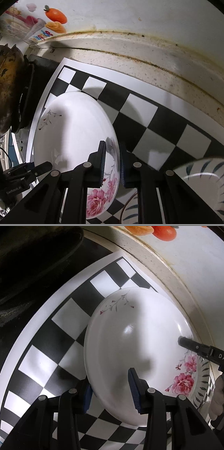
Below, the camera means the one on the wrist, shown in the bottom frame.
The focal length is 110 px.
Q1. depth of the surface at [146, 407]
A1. Its depth is about 6.3 centimeters.

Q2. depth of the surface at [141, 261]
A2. Its depth is about 26.0 centimeters.

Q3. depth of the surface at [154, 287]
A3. Its depth is about 25.0 centimeters.

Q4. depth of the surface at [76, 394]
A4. Its depth is about 7.0 centimeters.

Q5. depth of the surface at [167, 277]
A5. Its depth is about 25.2 centimeters.

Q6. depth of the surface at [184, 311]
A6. Its depth is about 30.2 centimeters.

